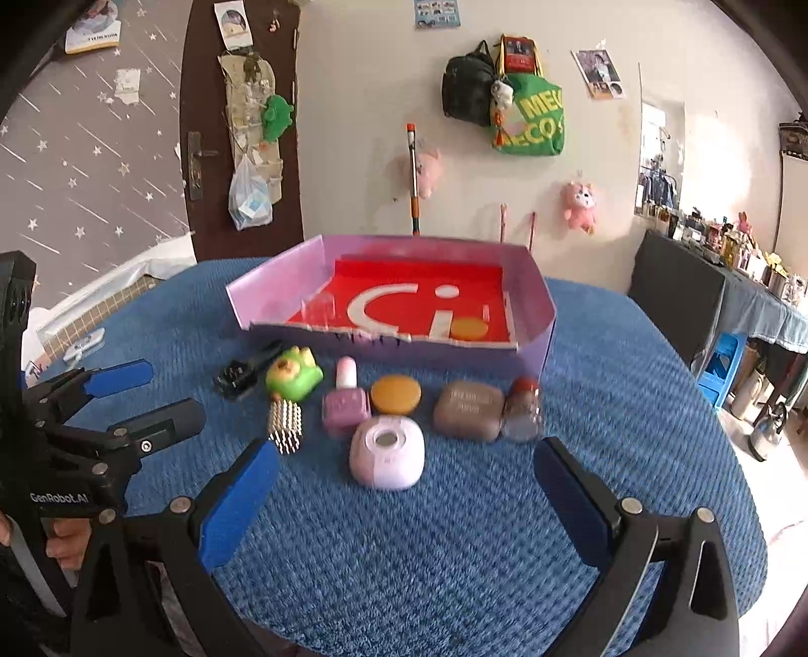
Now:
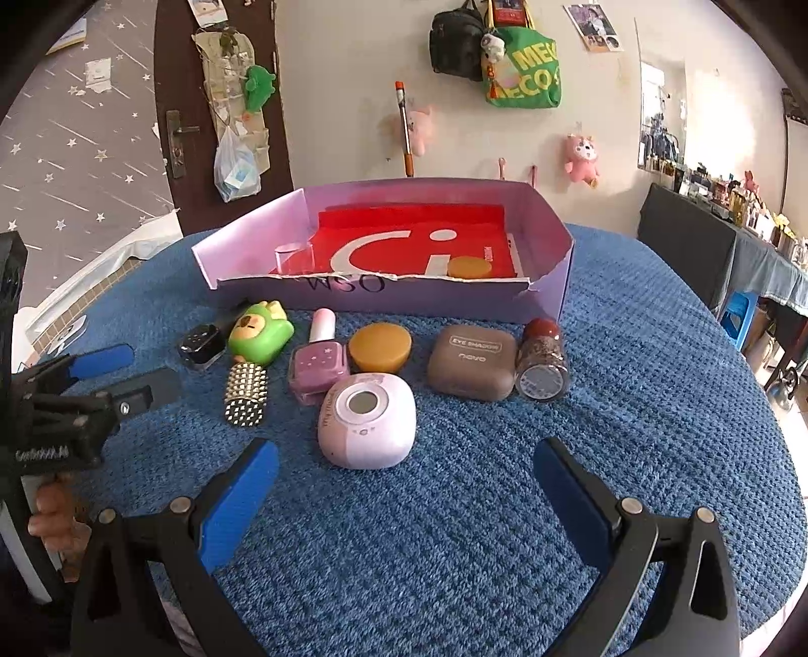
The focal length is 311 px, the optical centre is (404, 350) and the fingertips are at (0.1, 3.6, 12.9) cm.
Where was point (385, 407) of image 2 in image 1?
[403, 443]
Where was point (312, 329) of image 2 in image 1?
[338, 375]
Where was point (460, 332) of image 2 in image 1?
[460, 387]
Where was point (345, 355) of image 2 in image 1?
[368, 401]
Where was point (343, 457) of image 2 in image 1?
[370, 479]
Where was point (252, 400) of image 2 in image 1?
[292, 431]
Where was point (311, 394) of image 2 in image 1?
[341, 430]
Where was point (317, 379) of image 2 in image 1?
[347, 420]
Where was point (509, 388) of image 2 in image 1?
[496, 432]
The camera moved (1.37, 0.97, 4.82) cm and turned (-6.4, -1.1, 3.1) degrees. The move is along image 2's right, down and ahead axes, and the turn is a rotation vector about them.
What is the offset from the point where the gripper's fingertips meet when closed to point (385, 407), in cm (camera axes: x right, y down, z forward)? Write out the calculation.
In image 1: (403, 443)
Lens distortion: small
Without the rotation = (403, 443) rotated by (6.4, 1.1, -3.1) degrees = (413, 406)
Shift in x = 413 - 385 = 28 px
Pixels from centre = 413 - 404 = 9 px
Depth = (focal length * move right - pixels from centre * move ahead) / shift = (311 * 1.37 - 9 * 4.82) / 28 = (426.07 - 43.38) / 28 = 382.69 / 28 = 13.7 cm
Right of the camera = (x - centre x) * depth / focal length = (385 - 404) * 13.7 / 311 = -0.8 cm
Down from the camera = (y - centre y) * depth / focal length = (407 - 350) * 13.7 / 311 = 2.5 cm
Offset = (right, down, depth) - fingertips = (-0.8, 2.5, 13.7) - (0.1, 3.6, 12.9) = (-0.9, -1.1, 0.8) cm
Would closing now pinch that exact spot? maybe
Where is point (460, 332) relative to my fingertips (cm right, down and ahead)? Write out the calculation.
In image 1: (460, 387)
Lens distortion: small
Without the rotation = (460, 387) rotated by (6.4, 1.1, -3.1) degrees = (467, 349)
Shift in y = 349 - 332 = 17 px
Pixels from centre = 349 - 350 = -1 px
Depth = (focal length * move down - pixels from centre * move ahead) / shift = (311 * 0.97 - (-1) * 4.82) / 17 = (301.67 - (-4.82)) / 17 = 306.49 / 17 = 18.0 cm
Right of the camera = (x - centre x) * depth / focal length = (460 - 404) * 18.0 / 311 = 3.2 cm
Down from the camera = (y - centre y) * depth / focal length = (332 - 350) * 18.0 / 311 = -1.0 cm
Offset = (right, down, depth) - fingertips = (3.2, -1.0, 18.0) - (0.1, 3.6, 12.9) = (3.1, -4.6, 5.1) cm
Would closing now pinch that exact spot? no
